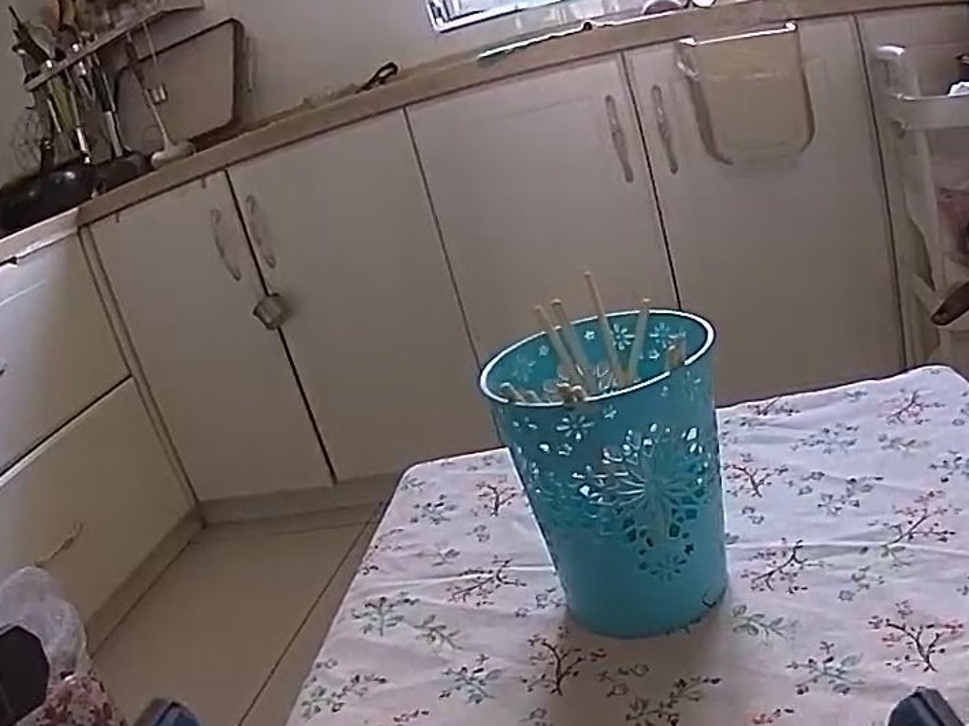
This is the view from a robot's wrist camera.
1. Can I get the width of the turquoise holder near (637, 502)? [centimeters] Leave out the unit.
11.1
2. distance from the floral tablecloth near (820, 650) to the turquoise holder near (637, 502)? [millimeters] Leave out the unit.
127
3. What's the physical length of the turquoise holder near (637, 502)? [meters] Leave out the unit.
0.197
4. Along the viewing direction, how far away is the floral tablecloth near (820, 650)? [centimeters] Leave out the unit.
42.5
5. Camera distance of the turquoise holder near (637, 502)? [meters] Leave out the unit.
0.431
